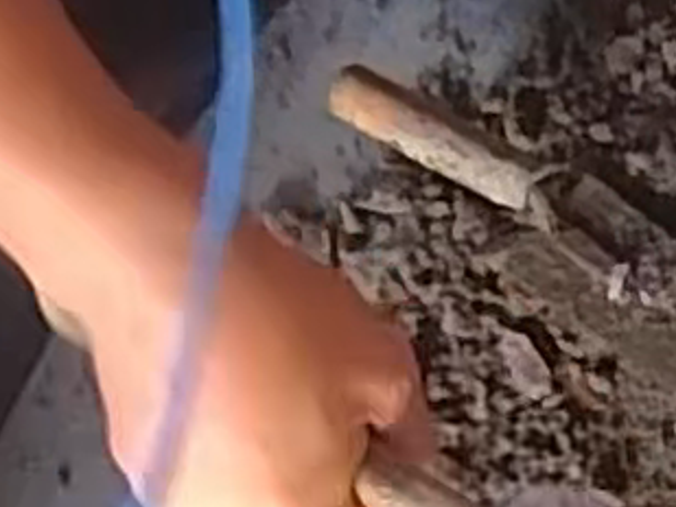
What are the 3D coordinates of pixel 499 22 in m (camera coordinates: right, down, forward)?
(0.077, -0.111, 0.711)

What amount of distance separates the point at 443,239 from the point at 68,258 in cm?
26.6

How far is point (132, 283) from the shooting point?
447mm

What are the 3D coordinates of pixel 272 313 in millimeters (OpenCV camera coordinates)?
(-19, 18, 449)

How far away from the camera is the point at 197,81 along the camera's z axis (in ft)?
1.882

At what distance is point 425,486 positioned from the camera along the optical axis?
451mm

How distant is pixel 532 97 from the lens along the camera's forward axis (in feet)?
2.285

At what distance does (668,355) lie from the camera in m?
0.633

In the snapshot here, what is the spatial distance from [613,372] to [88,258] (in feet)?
0.965

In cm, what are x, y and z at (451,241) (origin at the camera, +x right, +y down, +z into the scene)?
(5.2, -0.6, 68.3)

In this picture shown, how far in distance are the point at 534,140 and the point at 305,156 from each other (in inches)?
4.24

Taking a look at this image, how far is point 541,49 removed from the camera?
70.2 cm

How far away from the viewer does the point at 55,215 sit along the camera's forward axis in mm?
443

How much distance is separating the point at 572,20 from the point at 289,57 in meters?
0.136

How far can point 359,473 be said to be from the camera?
45.8 centimetres

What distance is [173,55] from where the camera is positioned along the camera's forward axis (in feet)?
1.868

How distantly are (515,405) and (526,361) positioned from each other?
0.020 metres
